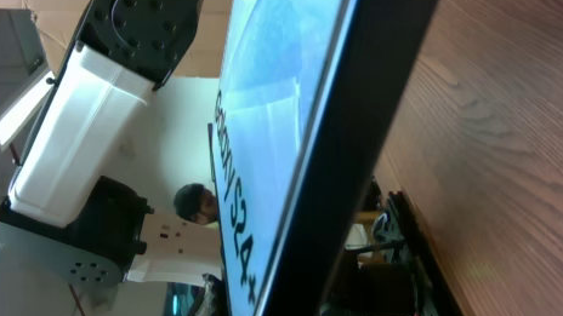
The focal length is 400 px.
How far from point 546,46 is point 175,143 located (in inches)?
154.09

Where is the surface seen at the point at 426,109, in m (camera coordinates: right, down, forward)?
(0.181, -0.061, 0.510)

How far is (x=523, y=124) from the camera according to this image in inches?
13.34

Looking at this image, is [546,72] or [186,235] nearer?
[546,72]

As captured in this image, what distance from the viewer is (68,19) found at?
78.2cm

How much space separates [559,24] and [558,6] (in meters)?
0.014

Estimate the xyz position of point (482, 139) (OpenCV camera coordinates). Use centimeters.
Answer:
(19.2, -1.8, 39.5)

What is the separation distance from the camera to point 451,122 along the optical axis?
1.478ft

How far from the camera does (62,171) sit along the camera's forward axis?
0.292m

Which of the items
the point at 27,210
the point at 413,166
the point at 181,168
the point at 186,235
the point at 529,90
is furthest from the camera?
the point at 181,168

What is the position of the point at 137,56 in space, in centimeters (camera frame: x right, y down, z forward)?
(-8.7, -6.2, 23.2)

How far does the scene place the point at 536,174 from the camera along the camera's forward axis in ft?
1.061

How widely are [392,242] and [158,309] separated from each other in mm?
4745

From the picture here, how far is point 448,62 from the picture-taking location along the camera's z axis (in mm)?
457

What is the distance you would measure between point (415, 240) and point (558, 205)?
22.9 centimetres

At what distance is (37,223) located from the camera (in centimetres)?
32.0

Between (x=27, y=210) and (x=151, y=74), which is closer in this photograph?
(x=151, y=74)

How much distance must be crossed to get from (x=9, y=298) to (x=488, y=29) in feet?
13.789

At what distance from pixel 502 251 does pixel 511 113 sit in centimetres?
12.2

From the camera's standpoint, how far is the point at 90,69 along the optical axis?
0.244m

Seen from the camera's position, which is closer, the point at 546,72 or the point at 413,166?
the point at 546,72

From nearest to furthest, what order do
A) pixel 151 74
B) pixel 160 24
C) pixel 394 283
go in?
1. pixel 160 24
2. pixel 151 74
3. pixel 394 283

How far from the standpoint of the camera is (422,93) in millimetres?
522
